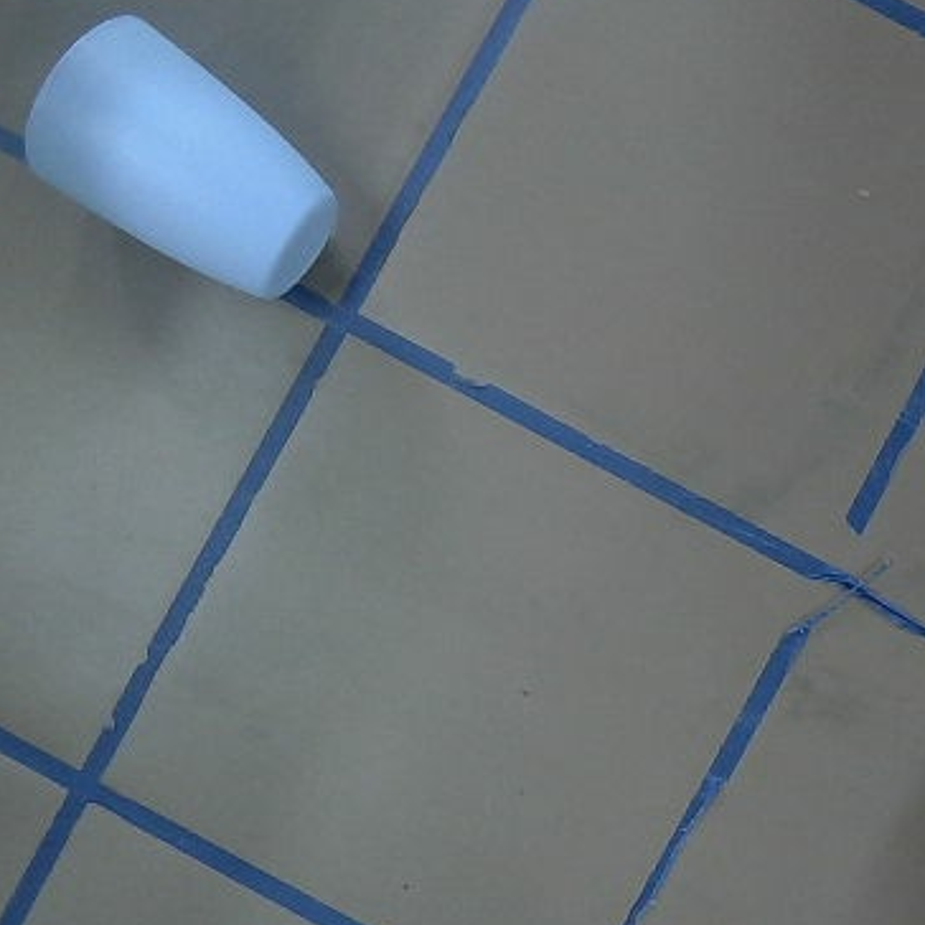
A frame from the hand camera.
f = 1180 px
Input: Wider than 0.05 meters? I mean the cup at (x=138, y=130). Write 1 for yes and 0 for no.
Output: 1
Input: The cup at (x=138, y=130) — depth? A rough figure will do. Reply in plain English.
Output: The range from the camera to the cup at (x=138, y=130) is 0.46 meters.
